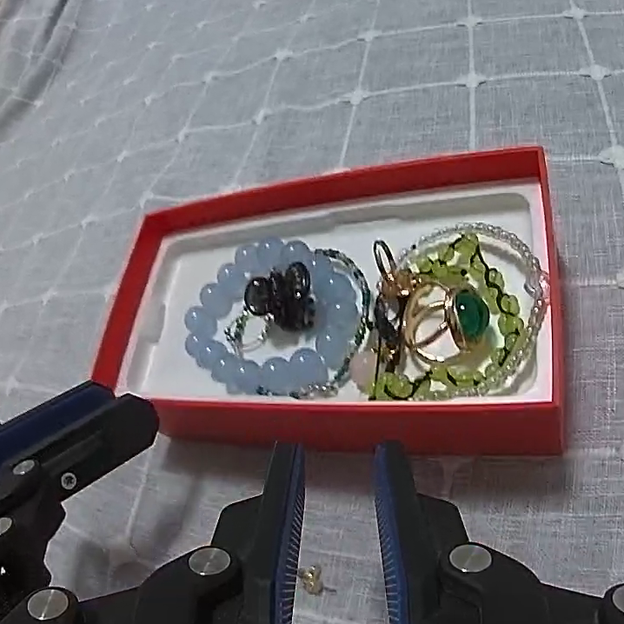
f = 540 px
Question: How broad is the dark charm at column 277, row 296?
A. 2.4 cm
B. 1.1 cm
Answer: A

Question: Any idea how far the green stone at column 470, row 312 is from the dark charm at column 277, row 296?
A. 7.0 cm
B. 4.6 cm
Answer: A

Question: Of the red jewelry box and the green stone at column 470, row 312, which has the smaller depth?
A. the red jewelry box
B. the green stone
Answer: B

